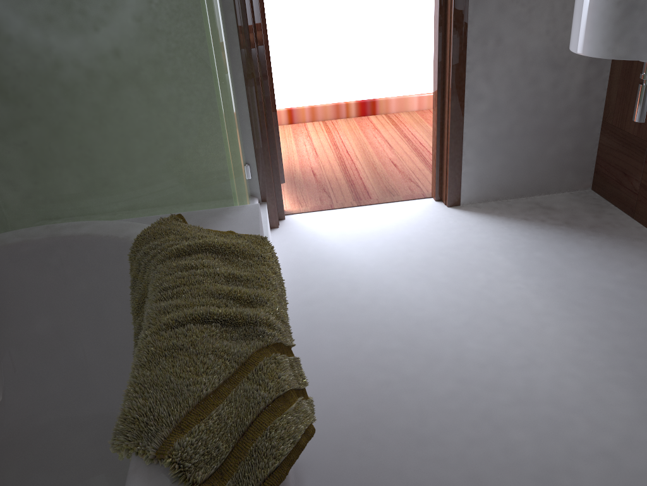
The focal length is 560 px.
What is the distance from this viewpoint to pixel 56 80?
1.35m

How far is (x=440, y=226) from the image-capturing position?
233 centimetres

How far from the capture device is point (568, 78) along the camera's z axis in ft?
7.47

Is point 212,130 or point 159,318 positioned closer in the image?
point 159,318

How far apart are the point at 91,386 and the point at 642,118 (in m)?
1.87

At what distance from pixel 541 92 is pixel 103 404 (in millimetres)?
1972

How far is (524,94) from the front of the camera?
2284 millimetres

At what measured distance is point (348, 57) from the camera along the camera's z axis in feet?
12.1

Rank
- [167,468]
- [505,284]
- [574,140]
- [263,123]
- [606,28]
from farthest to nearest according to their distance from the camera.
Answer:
[574,140] → [263,123] → [505,284] → [606,28] → [167,468]

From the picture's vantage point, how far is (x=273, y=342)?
964 millimetres

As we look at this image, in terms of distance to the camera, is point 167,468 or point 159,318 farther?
point 159,318

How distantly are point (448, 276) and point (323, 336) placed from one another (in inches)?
21.1

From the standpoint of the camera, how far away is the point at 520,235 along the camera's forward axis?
220cm

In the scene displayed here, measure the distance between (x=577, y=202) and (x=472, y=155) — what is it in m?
0.51

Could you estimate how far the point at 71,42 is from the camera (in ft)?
4.33

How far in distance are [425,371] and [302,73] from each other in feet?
8.62

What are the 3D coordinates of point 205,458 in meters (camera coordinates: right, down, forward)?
(-0.15, 0.28, 0.72)

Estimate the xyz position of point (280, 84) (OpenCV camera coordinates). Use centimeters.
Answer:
(-28, -105, 371)

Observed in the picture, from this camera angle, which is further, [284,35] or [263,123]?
[284,35]

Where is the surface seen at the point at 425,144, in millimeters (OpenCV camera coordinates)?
(589, -567, 3232)

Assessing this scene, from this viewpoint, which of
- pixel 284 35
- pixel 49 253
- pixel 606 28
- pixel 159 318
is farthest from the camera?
pixel 284 35

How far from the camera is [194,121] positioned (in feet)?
4.72

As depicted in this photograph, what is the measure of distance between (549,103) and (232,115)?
1.48 meters
